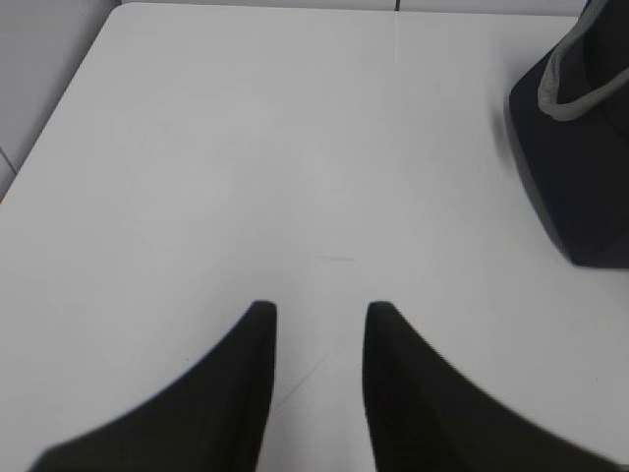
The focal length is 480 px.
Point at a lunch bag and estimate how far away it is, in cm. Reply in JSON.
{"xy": [581, 166], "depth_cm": 41.6}
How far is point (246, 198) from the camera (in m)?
0.476
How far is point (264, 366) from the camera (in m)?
0.100
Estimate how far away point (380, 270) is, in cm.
41.9
